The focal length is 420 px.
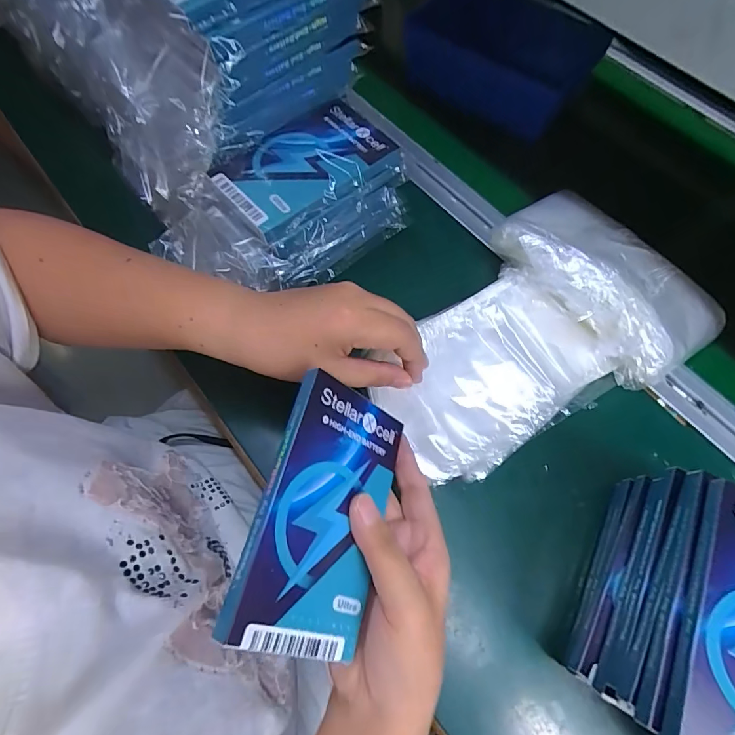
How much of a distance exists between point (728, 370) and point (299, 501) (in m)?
0.414

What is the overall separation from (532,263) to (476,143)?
252 millimetres

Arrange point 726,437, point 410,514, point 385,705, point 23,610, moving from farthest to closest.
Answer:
point 726,437 → point 410,514 → point 385,705 → point 23,610

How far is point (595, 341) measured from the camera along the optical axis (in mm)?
343

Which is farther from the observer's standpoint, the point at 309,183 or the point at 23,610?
the point at 309,183

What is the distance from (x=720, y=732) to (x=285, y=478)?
8.70 inches

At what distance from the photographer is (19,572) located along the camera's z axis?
0.534ft

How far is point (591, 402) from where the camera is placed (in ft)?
1.135

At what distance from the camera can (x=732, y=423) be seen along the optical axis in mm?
348

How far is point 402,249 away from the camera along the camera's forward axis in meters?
0.414

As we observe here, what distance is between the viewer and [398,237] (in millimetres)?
411

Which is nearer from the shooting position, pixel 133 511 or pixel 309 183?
pixel 133 511

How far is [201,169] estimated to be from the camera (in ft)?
1.016

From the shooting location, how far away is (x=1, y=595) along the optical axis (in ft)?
0.520

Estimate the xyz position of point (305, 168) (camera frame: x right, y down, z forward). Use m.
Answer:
(-0.047, -0.151, 0.316)

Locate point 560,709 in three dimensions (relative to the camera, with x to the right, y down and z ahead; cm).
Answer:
(12.4, 22.0, 26.8)

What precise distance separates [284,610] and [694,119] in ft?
2.170

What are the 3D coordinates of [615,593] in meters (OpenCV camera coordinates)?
(0.155, 0.141, 0.260)

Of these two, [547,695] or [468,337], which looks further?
[468,337]

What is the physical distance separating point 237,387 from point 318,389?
14.4 centimetres

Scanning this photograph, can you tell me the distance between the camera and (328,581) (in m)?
0.211

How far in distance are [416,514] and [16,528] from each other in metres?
0.197

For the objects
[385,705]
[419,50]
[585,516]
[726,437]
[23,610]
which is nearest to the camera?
[23,610]
